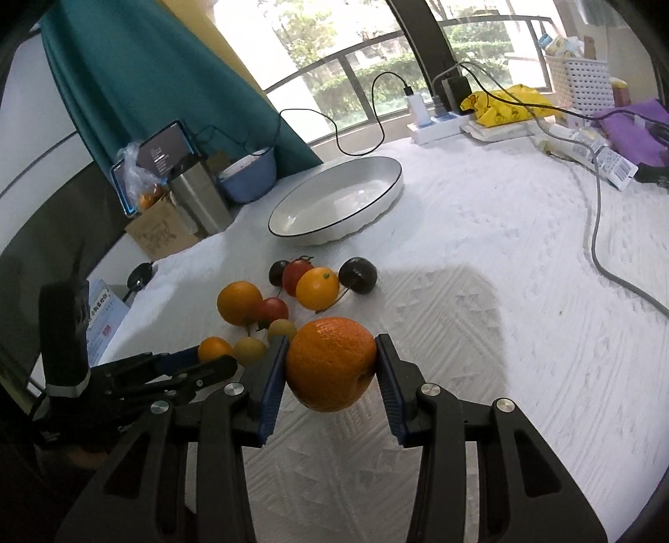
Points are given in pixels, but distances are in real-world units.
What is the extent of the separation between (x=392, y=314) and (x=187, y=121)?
2.324ft

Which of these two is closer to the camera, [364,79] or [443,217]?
[443,217]

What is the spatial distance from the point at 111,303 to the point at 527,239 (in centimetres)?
68.7

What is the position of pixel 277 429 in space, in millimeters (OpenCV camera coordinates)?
(-35, 102, 143)

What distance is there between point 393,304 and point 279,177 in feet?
1.64

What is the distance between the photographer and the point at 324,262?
253 millimetres

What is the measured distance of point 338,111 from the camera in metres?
1.75

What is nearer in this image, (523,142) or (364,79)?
(523,142)

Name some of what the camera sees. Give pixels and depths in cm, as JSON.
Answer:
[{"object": "leafy orange", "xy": [330, 364], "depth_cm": 9.3}]

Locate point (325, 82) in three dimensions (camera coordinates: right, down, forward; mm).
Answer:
(-45, -1458, 1581)

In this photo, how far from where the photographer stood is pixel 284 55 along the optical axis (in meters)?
1.45

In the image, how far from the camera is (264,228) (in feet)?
1.27

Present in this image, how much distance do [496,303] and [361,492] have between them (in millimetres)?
134

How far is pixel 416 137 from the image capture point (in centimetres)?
37.2

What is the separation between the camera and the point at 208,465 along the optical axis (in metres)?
0.04

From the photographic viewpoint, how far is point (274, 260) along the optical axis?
0.987ft

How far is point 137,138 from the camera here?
1.709ft

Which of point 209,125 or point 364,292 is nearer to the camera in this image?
point 364,292
